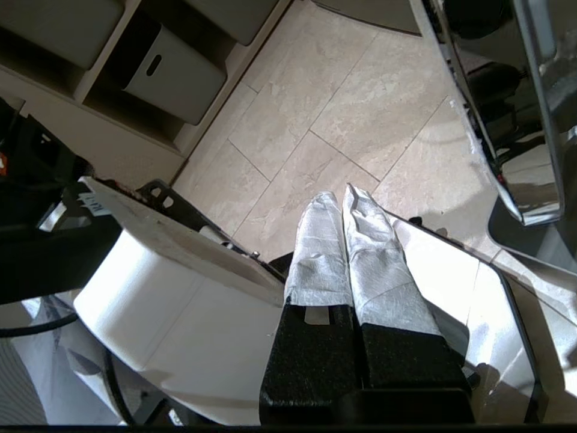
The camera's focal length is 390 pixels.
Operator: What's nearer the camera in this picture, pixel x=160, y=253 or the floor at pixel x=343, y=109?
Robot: Pixel x=160, y=253.
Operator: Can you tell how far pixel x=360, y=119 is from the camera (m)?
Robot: 1.095 metres.
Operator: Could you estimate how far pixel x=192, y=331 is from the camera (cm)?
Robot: 27.1 centimetres.
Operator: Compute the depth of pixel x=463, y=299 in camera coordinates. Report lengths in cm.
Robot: 53.7 centimetres.
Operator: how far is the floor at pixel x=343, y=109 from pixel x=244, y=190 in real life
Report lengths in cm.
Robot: 42.7 centimetres.
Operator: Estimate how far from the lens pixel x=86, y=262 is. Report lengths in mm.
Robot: 239 millimetres.
